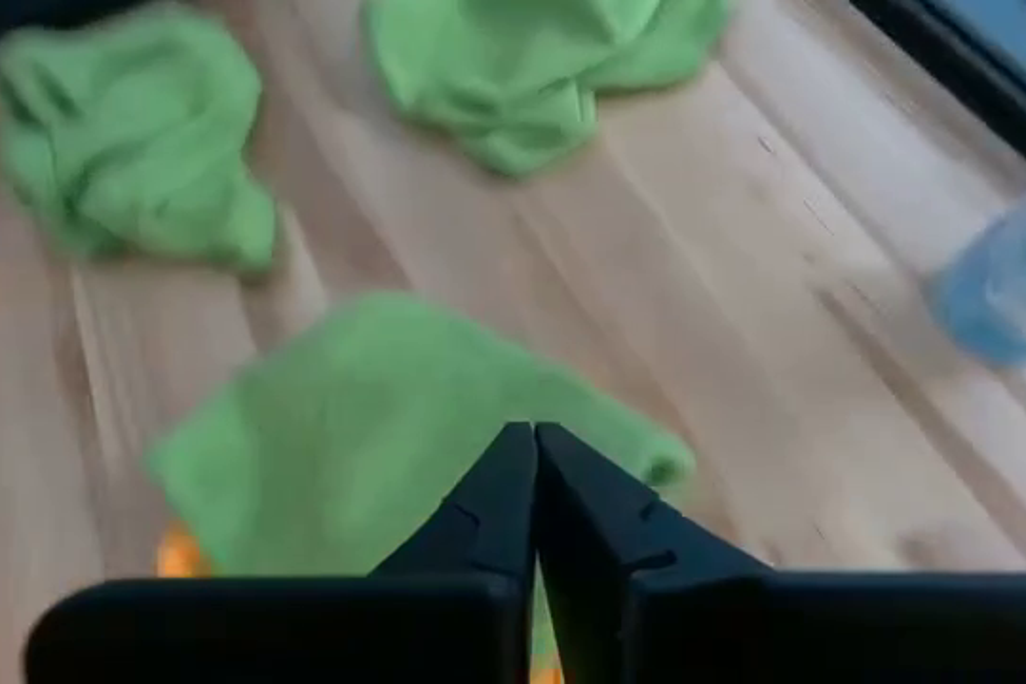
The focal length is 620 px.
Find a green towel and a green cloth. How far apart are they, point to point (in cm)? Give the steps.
Green towel: at (314, 462), depth ≈ 24.7 cm
Green cloth: at (124, 94), depth ≈ 34.3 cm
Offset across the image ≈ 23.0 cm
Depth offset = 34.3 - 24.7 = 9.6 cm
Total distance = sqrt(offset across the image^2 + depth offset^2) = sqrt(23.0^2 + 9.6^2) = 24.9 cm
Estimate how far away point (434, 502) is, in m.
0.229
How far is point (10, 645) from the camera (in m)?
0.276
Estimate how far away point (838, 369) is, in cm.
28.9
